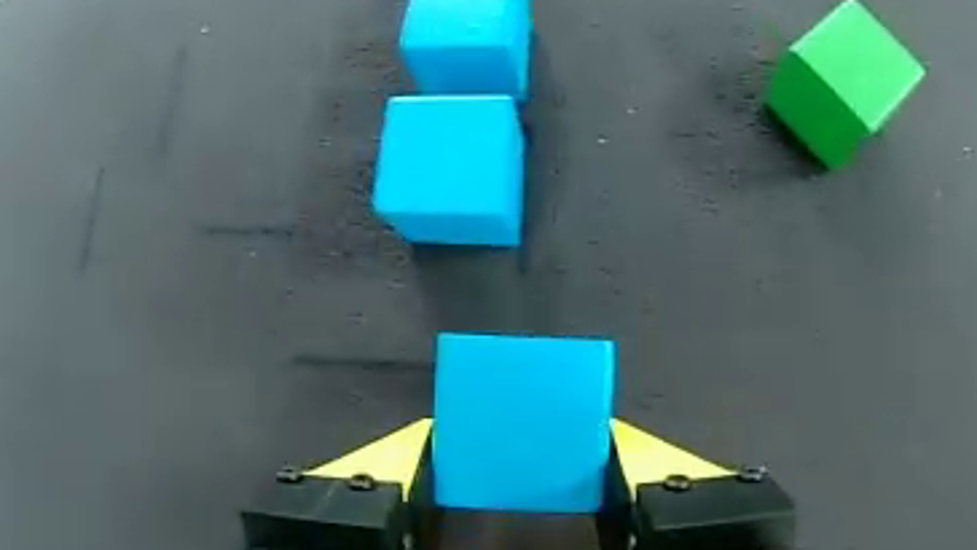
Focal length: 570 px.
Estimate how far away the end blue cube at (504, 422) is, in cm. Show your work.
Physical size ~ 2.9 cm
Edges: (435, 420), (610, 427)
Size in the image = sqrt((610 - 435)**2 + (427 - 420)**2) = 175 px
Depth = focal length * physical size / size in the image = 570 * 2.9 / 175 = 9.4 cm
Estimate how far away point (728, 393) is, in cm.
13.3
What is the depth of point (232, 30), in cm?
18.7
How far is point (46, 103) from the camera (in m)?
0.195
